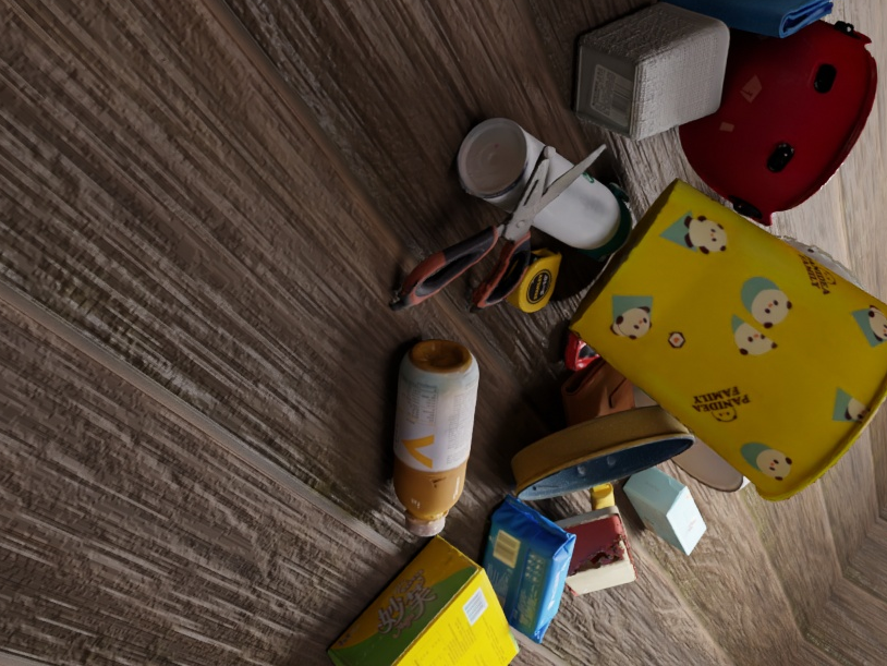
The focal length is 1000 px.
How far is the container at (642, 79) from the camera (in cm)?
89.3
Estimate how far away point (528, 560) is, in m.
1.08
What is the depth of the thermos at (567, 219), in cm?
88.1
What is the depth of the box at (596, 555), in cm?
118.6
